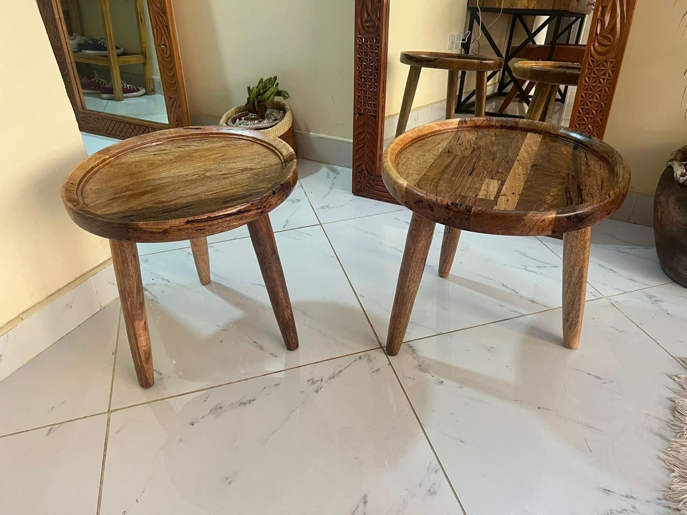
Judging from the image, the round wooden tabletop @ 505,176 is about 0.41 meters long.
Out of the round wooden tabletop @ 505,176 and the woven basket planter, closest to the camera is the round wooden tabletop.
